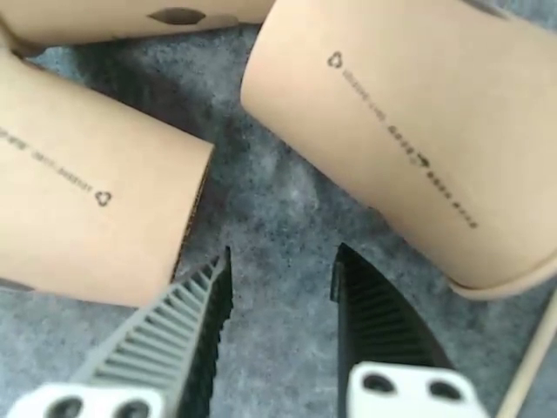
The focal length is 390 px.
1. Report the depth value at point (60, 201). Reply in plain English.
Maybe 8.9 cm.
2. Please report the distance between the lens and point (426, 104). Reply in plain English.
The depth is 8.7 cm.
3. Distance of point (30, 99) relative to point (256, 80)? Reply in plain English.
5.3 cm or so.
